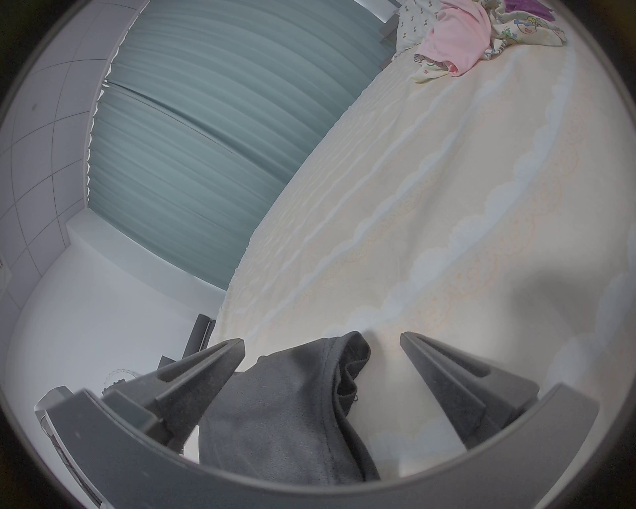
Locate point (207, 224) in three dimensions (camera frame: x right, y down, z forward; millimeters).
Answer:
(-1169, -328, 1616)

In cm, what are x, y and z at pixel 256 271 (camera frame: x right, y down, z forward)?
(-16.2, 4.3, 44.4)

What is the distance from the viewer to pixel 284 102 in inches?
40.25

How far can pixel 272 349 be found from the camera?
0.178m

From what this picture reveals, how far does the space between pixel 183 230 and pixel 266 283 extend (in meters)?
1.948

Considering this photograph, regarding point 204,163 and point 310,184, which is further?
point 204,163

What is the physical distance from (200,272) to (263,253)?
6.616 feet

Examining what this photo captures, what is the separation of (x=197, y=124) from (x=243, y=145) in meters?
0.465

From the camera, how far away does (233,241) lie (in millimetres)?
1773

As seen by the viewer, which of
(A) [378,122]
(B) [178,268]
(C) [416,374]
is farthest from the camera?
(B) [178,268]

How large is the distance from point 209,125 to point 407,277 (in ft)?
5.600

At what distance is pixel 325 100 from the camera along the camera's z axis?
1.030 meters

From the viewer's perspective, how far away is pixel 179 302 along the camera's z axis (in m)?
1.673

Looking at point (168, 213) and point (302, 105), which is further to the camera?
point (168, 213)

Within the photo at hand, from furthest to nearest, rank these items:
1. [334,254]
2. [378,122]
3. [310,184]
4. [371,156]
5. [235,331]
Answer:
[310,184], [235,331], [378,122], [371,156], [334,254]

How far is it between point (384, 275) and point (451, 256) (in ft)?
0.141

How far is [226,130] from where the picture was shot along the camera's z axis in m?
1.099

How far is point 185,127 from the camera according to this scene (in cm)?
101.4

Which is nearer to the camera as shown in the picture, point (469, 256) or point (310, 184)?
point (469, 256)

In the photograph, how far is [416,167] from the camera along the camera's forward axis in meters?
0.127

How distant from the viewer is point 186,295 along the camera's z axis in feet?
5.869

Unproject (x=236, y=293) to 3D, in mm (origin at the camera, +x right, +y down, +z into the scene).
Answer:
(-309, 147, 610)

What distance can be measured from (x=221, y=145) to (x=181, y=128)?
16.95 inches
